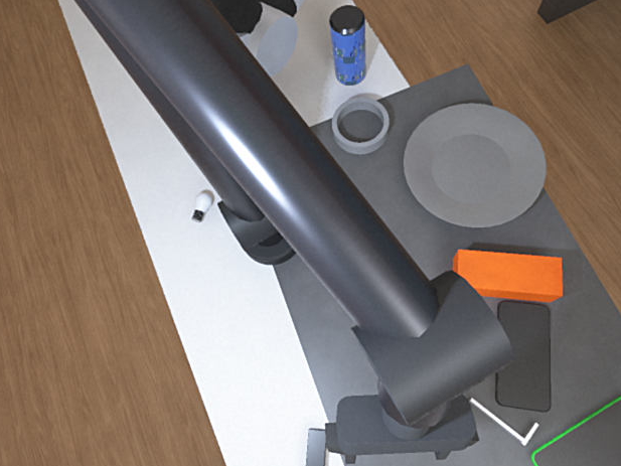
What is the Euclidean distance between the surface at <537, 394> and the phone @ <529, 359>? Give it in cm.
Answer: 4.4 cm.
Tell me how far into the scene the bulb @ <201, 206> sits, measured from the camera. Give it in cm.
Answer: 75.8 cm.
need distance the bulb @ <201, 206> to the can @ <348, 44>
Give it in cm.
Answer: 33.7 cm.
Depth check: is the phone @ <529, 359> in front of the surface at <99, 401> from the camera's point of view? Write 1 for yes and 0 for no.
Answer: 1
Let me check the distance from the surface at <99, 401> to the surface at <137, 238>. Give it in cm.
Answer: 48.7 cm.
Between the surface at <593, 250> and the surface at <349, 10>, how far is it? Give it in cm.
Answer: 101.6 cm.
